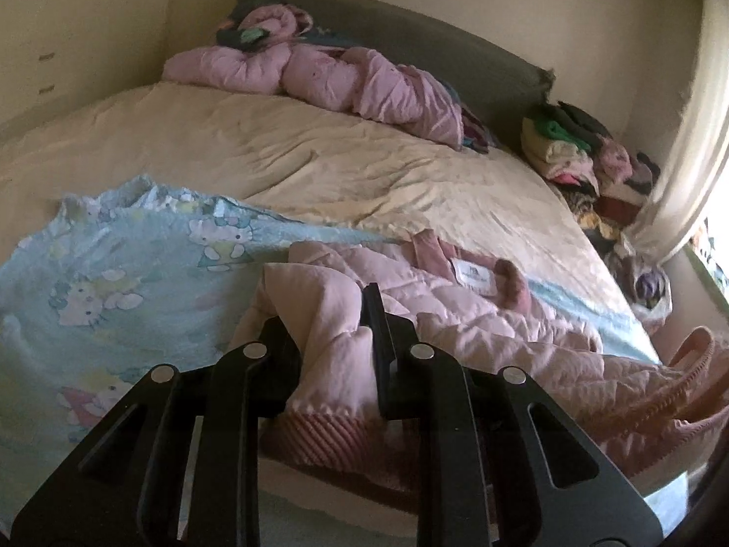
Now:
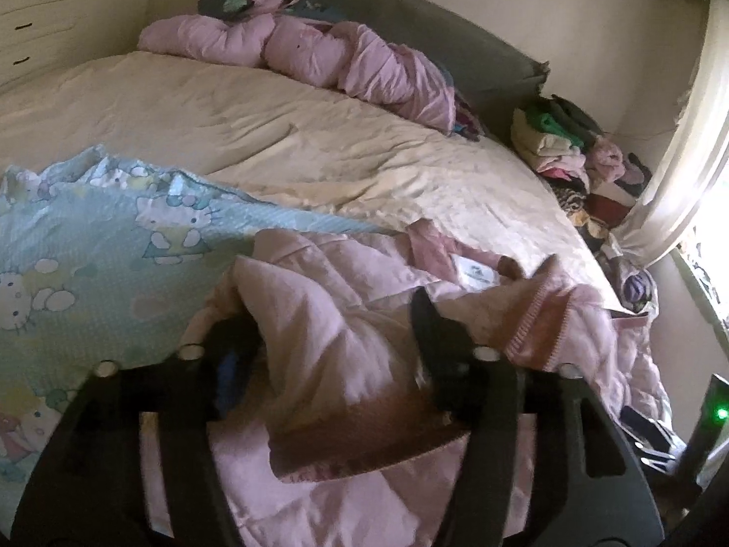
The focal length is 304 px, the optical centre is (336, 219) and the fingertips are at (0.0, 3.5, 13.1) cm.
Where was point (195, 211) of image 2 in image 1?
[239, 230]
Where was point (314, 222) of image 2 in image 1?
[335, 235]
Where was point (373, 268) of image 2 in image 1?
[380, 267]
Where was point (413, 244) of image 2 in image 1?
[416, 250]
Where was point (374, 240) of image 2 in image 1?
[385, 248]
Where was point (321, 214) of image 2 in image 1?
[340, 228]
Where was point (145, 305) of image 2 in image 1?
[204, 302]
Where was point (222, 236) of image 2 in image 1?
[262, 248]
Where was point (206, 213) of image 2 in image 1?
[248, 231]
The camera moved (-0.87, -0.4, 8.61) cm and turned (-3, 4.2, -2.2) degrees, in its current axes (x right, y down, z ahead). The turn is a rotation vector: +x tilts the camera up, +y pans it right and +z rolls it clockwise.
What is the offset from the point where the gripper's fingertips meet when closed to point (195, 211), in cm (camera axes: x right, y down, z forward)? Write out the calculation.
Same point in image 1: (239, 230)
Lens distortion: too large to triangulate
Depth by eye ≈ 32.7 cm
Right of the camera ≈ -16.4 cm
Down from the camera ≈ -0.9 cm
Offset = (right, down, depth) - fingertips = (-16.4, -0.9, 32.7) - (0.0, 3.5, 13.1) = (-16.4, -4.4, 19.6) cm
Between the fingers? no
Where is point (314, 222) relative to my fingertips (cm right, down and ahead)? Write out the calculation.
Same point in image 1: (335, 235)
Lens distortion: small
Corrected for the turn = (335, 235) rotated by (3, -4.2, 2.2) degrees = (312, 219)
Parallax in y = 219 - 222 = -3 px, too small to triangulate
Depth by eye ≈ 37.1 cm
Right of the camera = (x - centre x) * depth / focal length = (314 - 336) * 37.1 / 304 = -2.7 cm
Down from the camera = (y - centre y) * depth / focal length = (222 - 219) * 37.1 / 304 = 0.4 cm
Offset = (right, down, depth) - fingertips = (-2.7, 0.4, 37.1) - (0.0, 3.5, 13.1) = (-2.7, -3.1, 24.0) cm
Between the fingers? no
